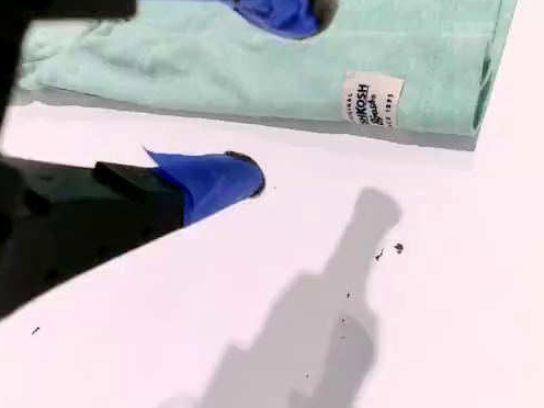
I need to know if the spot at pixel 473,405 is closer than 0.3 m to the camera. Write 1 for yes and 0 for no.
1
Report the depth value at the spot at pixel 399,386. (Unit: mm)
Its depth is about 121 mm.
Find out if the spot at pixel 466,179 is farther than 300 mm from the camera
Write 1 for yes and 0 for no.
0
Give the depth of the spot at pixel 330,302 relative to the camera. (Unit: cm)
Around 13.9 cm.
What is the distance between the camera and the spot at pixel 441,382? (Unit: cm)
That's 11.5 cm.
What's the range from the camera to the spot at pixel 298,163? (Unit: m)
It's roughly 0.160 m from the lens.
